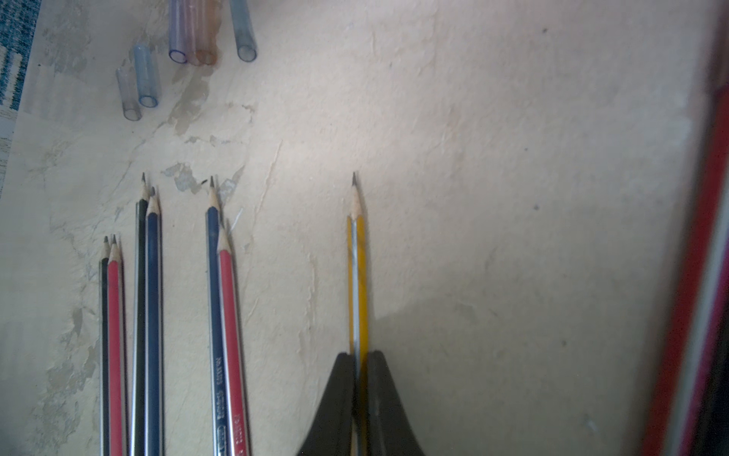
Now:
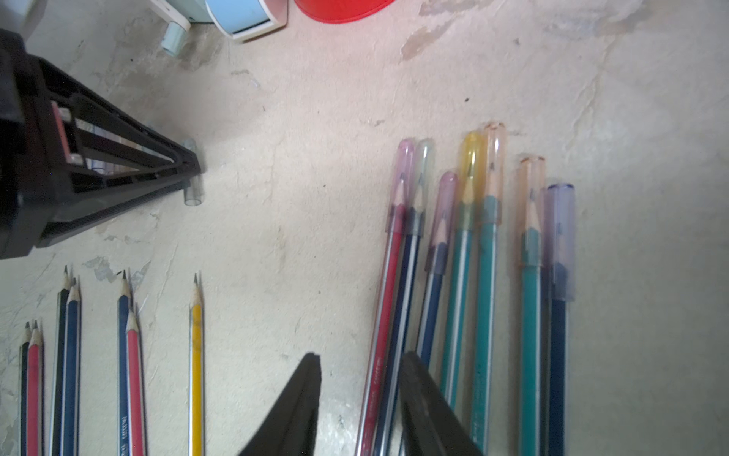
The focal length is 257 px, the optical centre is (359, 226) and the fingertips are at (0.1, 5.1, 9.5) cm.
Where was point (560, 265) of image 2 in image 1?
out of view
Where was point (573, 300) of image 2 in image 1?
out of view
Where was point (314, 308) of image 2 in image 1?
[525, 233]
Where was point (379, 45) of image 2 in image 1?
out of view
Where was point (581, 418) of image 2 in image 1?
out of view
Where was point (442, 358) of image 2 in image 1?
out of view
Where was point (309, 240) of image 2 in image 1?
[513, 123]
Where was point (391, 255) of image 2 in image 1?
out of view
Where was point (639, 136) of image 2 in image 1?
out of view
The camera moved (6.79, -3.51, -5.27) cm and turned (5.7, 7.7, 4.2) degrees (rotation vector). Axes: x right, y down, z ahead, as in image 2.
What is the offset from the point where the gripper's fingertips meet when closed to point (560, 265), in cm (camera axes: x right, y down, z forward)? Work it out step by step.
Same point in image 1: out of view, so can't triangulate
Depth by eye ≈ 10.7 cm
Right of the camera = (x − centre x) × depth / focal length = (560 − 359) × 10.7 / 257 = 8.4 cm
Down from the camera = (y − centre y) × depth / focal length = (265 − 226) × 10.7 / 257 = 1.6 cm
Offset = (right, down, depth) − fingertips = (8.4, 1.6, 10.7) − (0.1, 5.1, 9.5) = (8.3, -3.5, 1.2) cm
Would closing now pinch that exact spot? no
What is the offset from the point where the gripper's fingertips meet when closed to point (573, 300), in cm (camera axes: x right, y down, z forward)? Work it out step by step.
Same point in image 1: out of view, so can't triangulate
Depth by eye ≈ 10.4 cm
Right of the camera ≈ 8.7 cm
Down from the camera ≈ 2.8 cm
Offset = (right, down, depth) − fingertips = (8.7, 2.8, 10.4) − (0.1, 5.1, 9.5) = (8.6, -2.3, 0.9) cm
Would closing now pinch that exact spot? no
